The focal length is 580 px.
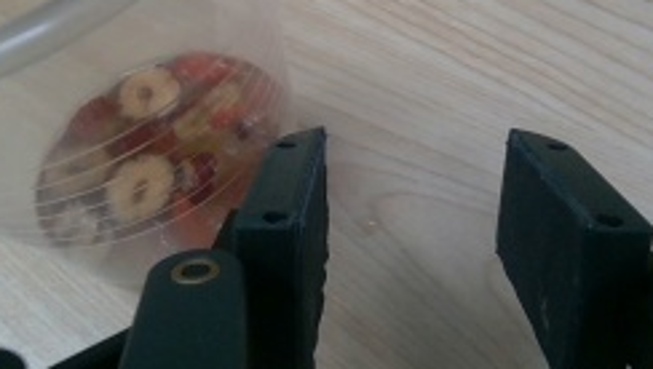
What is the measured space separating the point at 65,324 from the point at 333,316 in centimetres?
6.0

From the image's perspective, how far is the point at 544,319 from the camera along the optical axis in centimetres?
8.3

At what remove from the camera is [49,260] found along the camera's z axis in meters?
0.144

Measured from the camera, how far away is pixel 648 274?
0.070 m

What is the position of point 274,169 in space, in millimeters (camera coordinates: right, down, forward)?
(-8, -2, 88)

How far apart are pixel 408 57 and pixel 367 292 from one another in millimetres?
66

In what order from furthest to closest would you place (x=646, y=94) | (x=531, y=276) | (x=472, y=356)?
1. (x=646, y=94)
2. (x=472, y=356)
3. (x=531, y=276)

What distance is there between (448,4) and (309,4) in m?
0.041

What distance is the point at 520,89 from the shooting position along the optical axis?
146 mm

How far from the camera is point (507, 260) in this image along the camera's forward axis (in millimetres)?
107

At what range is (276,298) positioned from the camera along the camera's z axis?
7.5 centimetres

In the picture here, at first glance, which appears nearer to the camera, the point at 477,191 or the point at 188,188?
the point at 188,188

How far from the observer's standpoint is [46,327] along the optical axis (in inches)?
5.35

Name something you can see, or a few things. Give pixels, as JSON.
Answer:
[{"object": "cup", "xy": [124, 113]}]

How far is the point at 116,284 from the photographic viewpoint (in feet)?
0.439

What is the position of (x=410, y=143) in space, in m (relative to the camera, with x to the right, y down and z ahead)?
(0.021, -0.010, 0.144)

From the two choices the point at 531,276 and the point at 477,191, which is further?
the point at 477,191

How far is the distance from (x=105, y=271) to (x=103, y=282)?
0.052 feet
